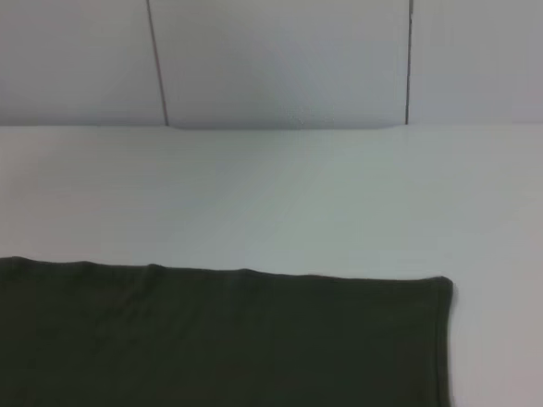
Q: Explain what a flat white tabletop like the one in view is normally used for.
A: It is normally used as a surface for placing things on or working at.
Q: Which one is farther, camera-wise: point [273, 278] or the panelled wall near [278, 53]? Use a full sentence.
A: Of the pair point [273, 278] and the panelled wall near [278, 53], the one farther out is the panelled wall near [278, 53].
Q: What's the distance from my viewpoint to point [225, 77] (cm)? Tell me briefly.
A: The range from the camera to point [225, 77] is 86.7cm.
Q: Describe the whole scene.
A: A dark green cloth with a hemmed edge lies on a plain white surface, filling much of the lower part of the view. Behind the surface are pale panels separated by thin dark vertical seams. No other objects are visible.
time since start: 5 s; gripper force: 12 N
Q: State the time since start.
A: 5 s
Q: I need to know which is nearer the camera, point [228, 288] or point [280, 388]. Use a full sentence.
A: Looking at point [228, 288] and point [280, 388], what sits nearer the lens is point [280, 388].
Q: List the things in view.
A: Dark cloth, white surface, pale panels
Q: What margin of depth does point [468, 29] have over point [178, 403] (cm)? Tell me briefly.
A: Point [468, 29] is farther from the camera than point [178, 403] by 40.4cm.
